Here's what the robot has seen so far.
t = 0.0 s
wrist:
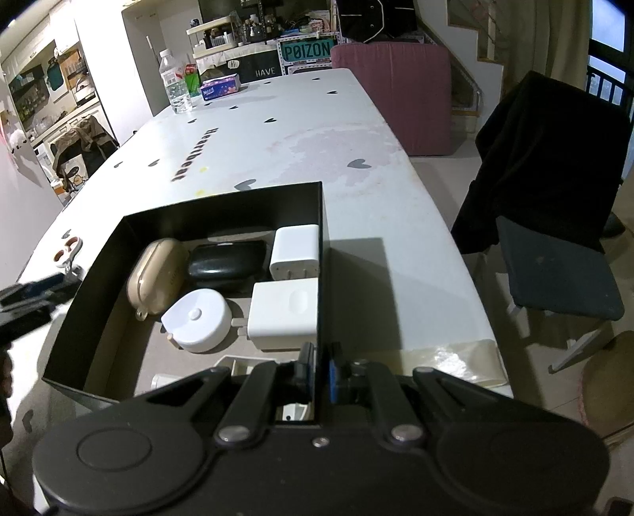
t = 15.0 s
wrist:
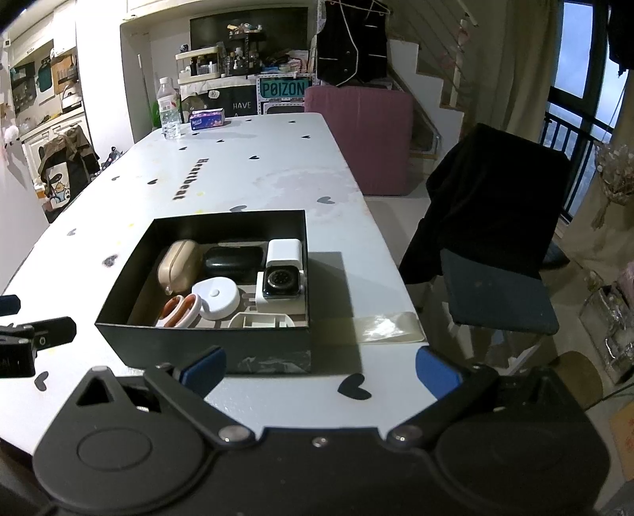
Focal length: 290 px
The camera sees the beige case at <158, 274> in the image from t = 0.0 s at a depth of 0.22 m.
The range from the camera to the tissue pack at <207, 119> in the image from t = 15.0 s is 0.88 m.
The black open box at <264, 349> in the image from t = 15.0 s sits 0.23 m from the camera.
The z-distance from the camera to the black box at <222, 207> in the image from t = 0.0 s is 0.24 m.
